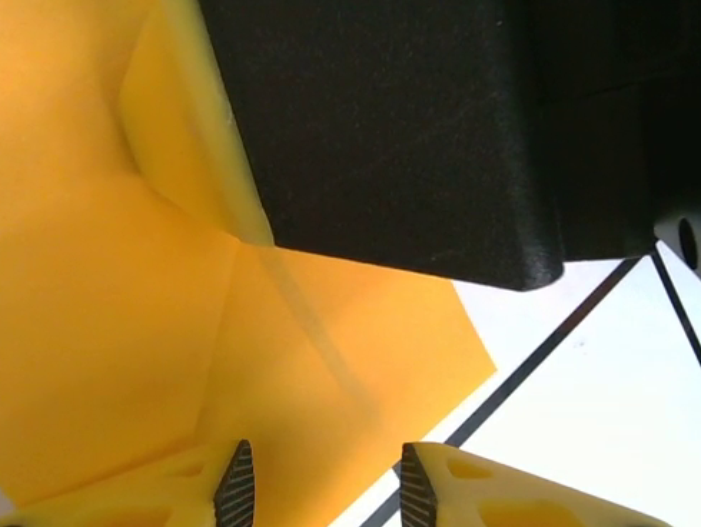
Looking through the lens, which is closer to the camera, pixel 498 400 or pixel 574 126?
pixel 574 126

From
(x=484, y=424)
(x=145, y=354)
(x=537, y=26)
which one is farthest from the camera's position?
(x=484, y=424)

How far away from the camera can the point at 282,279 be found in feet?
0.37

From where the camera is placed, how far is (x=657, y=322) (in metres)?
0.17

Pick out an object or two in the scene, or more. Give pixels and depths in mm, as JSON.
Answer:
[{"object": "paper", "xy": [36, 342], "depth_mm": 92}]

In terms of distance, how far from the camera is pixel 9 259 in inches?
3.56

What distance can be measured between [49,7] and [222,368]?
0.233ft

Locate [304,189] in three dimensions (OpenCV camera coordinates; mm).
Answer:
(-6, -9, 69)

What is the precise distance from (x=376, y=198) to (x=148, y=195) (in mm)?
53

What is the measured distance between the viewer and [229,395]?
0.11 metres

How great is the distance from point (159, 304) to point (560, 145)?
72 millimetres

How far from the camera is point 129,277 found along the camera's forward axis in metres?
0.10

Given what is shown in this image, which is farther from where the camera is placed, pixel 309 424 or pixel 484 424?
pixel 484 424

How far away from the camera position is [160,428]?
102 mm

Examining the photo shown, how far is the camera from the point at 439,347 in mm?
132

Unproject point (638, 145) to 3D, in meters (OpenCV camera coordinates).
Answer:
(0.032, -0.013, 0.064)

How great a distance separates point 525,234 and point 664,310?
13.1 centimetres

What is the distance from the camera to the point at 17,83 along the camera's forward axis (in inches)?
3.60
